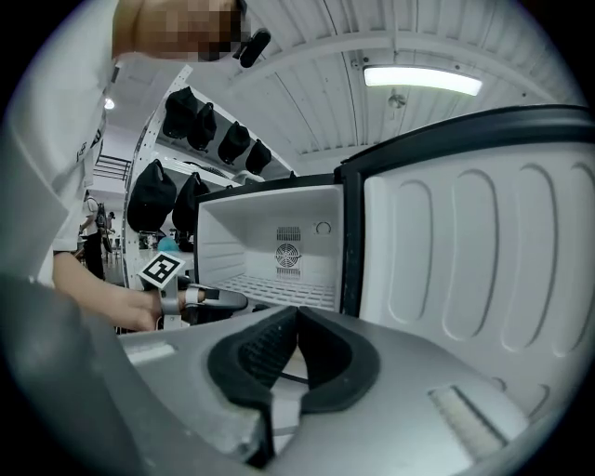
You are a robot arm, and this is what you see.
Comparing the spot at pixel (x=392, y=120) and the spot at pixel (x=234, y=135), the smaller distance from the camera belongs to the spot at pixel (x=234, y=135).
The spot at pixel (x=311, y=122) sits 183.1cm from the camera.
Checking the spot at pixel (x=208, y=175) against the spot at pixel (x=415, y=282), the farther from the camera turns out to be the spot at pixel (x=208, y=175).
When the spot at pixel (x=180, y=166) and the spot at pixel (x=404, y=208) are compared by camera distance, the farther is the spot at pixel (x=180, y=166).
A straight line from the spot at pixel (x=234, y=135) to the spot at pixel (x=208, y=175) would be 28.8cm long.
